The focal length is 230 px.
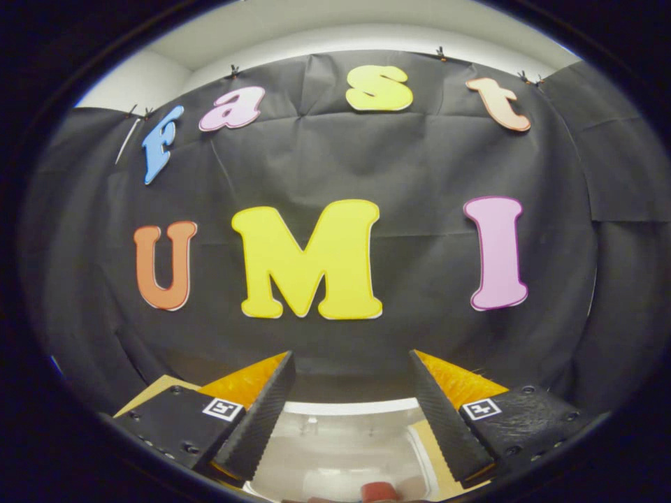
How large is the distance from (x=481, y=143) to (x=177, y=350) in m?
1.115

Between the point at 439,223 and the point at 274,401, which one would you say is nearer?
the point at 274,401

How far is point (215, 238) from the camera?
20.21 inches

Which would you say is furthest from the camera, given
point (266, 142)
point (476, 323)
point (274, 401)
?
point (266, 142)

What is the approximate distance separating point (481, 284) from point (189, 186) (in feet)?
2.690

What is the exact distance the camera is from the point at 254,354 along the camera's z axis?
50.0 cm

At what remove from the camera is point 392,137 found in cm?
46.4

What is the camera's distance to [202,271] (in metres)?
0.515

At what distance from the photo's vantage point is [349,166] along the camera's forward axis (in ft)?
1.561

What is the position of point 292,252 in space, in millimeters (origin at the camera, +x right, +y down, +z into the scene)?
(-95, 2, 486)

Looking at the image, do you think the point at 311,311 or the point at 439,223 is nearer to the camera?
the point at 439,223

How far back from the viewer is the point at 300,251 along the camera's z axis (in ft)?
1.586

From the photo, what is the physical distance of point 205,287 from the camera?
0.514 meters

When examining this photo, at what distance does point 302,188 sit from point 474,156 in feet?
1.421

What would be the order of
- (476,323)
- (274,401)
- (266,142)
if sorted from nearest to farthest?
(274,401)
(476,323)
(266,142)

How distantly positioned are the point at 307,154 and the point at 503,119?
0.578 metres

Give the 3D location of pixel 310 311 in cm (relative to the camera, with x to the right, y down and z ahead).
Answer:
(-5.8, 15.4, 49.1)

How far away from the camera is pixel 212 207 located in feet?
1.688

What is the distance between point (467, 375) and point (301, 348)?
0.470m

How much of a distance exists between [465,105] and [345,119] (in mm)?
357

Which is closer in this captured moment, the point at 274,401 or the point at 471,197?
the point at 274,401

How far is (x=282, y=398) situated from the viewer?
10.5 cm

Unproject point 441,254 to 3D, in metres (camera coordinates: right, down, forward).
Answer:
(0.229, 0.006, 0.446)
